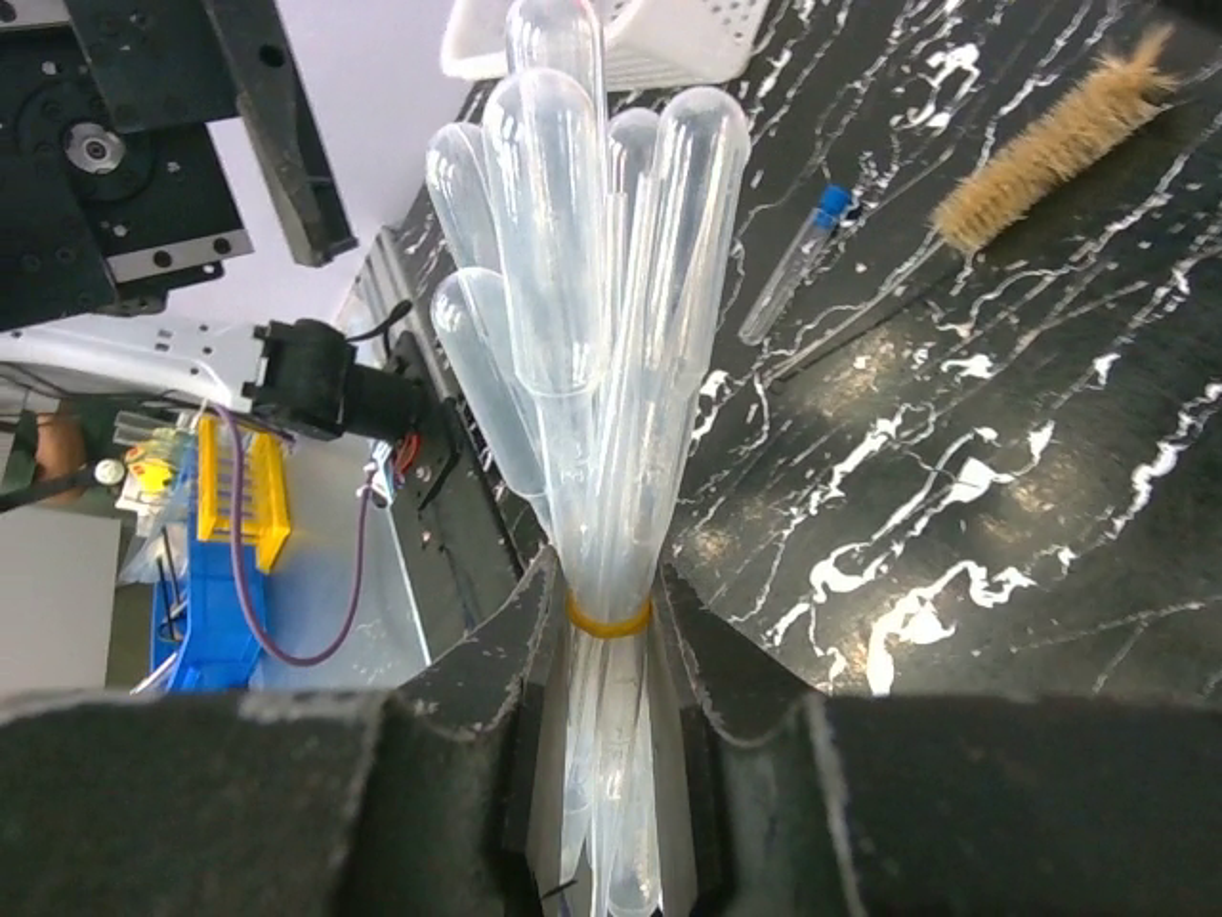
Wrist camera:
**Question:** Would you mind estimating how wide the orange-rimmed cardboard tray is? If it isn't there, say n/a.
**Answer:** n/a

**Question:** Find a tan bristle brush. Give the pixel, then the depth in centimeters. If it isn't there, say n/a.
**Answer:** x=1060, y=144, 28 cm

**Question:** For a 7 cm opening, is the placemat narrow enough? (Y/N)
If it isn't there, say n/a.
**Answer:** n/a

